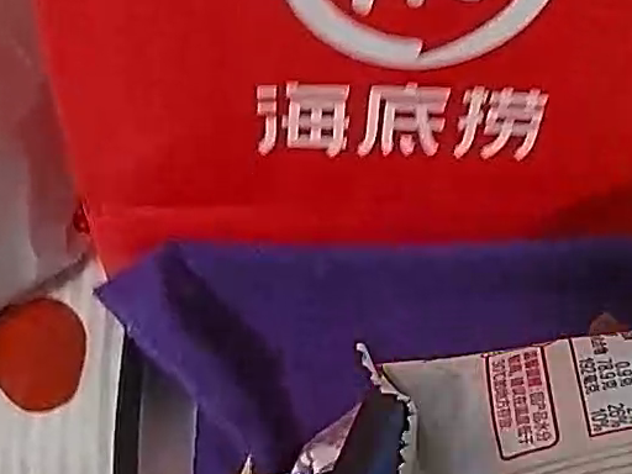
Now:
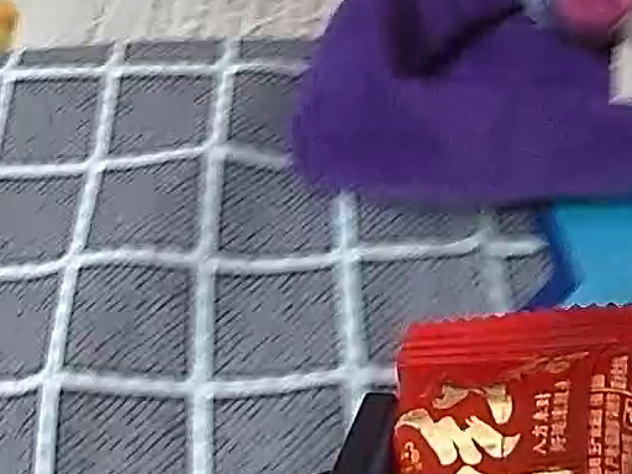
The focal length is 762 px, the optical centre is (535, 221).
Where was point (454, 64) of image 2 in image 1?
out of view
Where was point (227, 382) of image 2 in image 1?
out of view
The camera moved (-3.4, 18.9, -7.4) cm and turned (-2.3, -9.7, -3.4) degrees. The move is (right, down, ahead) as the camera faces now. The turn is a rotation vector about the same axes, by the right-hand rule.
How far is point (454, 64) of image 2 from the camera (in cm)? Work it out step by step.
In image 1: out of view, so can't triangulate
Depth ≈ 27.0 cm
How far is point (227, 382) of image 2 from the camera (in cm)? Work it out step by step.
In image 1: out of view, so can't triangulate
Depth ≈ 18.7 cm
